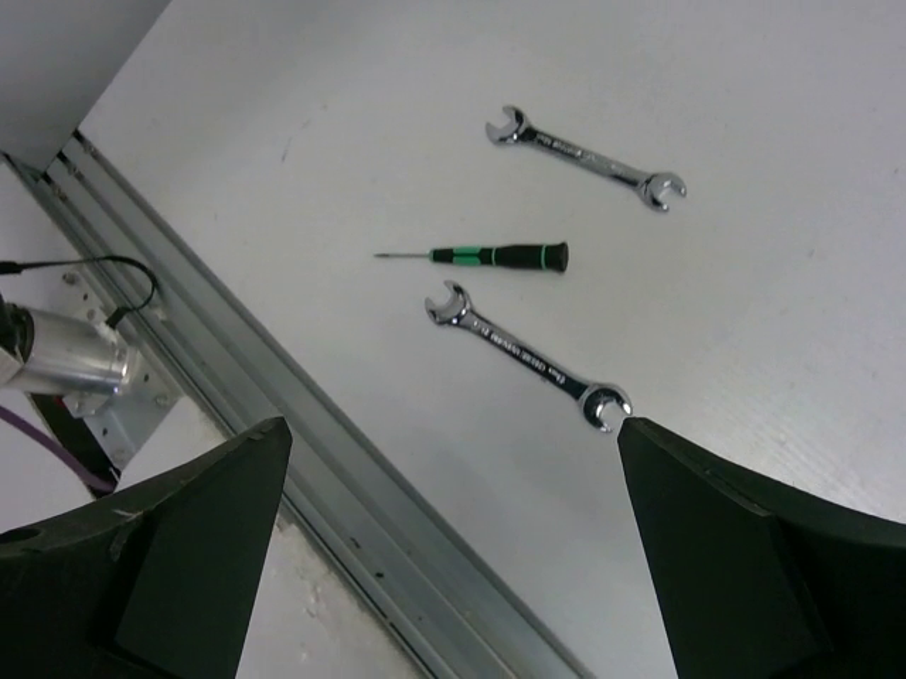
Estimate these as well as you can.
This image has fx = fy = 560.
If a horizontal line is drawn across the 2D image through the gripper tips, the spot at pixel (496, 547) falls below it.
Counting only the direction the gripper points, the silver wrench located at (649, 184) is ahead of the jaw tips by 233 mm.
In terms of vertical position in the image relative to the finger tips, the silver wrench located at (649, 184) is further up.
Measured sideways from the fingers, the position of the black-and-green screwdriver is 58 mm to the right.
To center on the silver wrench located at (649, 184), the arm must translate right.
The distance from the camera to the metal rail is 349 mm.
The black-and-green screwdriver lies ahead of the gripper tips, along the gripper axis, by 201 mm.
